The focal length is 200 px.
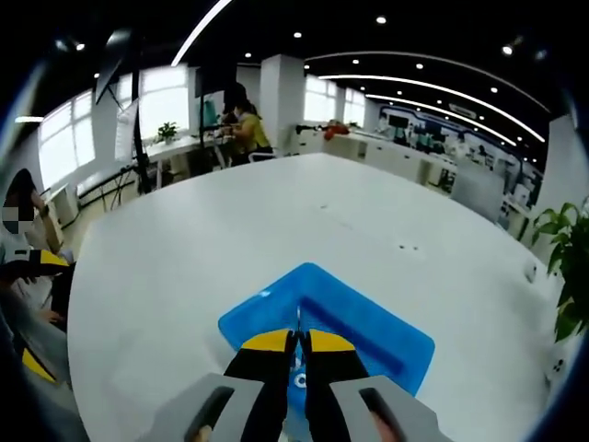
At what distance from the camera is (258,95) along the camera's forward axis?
3788 millimetres

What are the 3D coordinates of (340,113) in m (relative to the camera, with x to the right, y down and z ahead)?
(1.382, -3.876, 5.267)

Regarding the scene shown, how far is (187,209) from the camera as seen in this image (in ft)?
1.391

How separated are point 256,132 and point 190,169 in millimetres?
1266

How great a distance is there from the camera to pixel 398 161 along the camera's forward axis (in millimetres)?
2105

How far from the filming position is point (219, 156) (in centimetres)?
197.6

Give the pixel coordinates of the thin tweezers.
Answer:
(299, 318)

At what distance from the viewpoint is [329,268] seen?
28.8 centimetres

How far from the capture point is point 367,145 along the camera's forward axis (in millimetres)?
2347

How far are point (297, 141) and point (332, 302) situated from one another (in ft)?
12.972

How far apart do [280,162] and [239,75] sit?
4343 mm

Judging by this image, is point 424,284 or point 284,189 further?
point 284,189

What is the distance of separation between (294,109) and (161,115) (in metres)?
2.924

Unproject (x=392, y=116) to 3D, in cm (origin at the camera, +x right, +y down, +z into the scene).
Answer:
(259.6, -320.9, 410.6)

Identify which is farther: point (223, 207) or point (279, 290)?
point (223, 207)

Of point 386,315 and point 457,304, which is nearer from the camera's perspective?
point 386,315

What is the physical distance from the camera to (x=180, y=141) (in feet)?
6.717

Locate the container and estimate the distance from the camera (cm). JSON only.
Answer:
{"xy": [368, 326], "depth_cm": 17.9}

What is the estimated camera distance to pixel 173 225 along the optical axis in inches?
14.32
